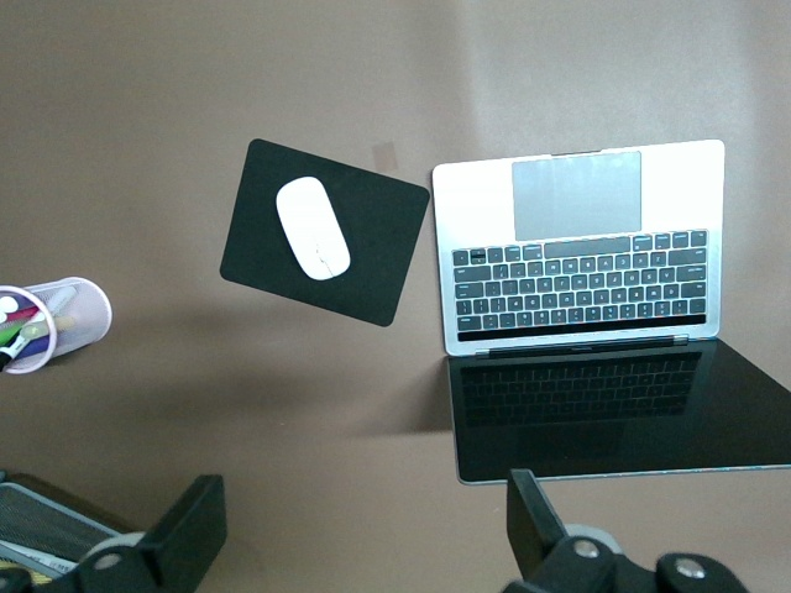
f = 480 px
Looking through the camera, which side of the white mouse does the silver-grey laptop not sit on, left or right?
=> Left.
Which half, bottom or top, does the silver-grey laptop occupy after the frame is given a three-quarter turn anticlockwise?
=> Bottom.
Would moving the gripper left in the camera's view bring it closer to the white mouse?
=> Yes.
